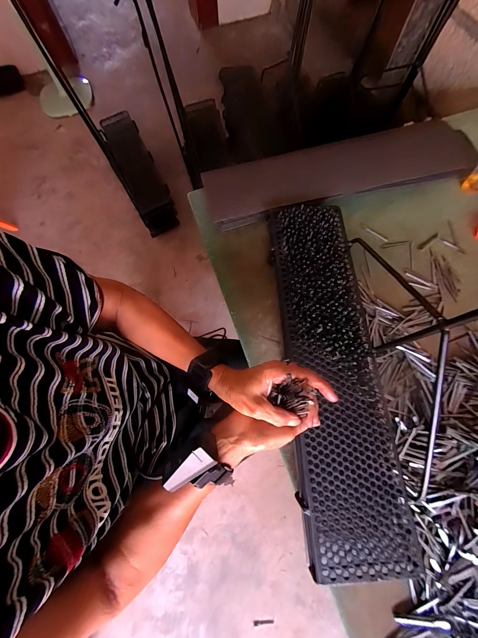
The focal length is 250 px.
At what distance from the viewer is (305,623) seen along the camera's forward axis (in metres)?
0.790

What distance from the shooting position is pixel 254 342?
50.5cm

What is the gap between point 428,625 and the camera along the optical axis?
35.7 centimetres

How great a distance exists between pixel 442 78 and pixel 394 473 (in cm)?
144.2

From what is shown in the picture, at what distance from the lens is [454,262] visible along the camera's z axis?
0.556 m

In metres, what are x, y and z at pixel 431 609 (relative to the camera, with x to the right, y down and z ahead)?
(0.276, 0.416, 0.362)

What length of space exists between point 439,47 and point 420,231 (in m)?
0.976

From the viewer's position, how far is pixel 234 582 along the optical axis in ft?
2.744

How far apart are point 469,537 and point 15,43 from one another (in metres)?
2.493

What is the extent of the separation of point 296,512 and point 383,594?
1.909 feet

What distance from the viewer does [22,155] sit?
1.336 meters

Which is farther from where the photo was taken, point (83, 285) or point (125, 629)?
point (125, 629)

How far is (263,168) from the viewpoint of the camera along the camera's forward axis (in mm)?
580

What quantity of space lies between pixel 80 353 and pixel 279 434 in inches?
9.91

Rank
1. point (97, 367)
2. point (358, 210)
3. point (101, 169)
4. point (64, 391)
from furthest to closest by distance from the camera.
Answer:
point (101, 169) > point (358, 210) > point (97, 367) > point (64, 391)

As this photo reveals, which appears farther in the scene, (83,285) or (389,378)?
(389,378)

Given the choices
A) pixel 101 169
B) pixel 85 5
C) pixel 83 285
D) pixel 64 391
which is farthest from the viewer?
pixel 85 5

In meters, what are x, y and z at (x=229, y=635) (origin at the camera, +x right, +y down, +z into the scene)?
(-0.030, 0.999, 0.799)

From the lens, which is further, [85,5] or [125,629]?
[85,5]

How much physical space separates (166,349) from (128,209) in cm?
116.4

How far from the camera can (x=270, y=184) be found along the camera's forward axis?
0.574 m

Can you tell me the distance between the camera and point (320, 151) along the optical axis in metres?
0.594

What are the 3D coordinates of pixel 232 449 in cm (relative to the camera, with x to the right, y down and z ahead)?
(-0.8, 15.9, 30.7)
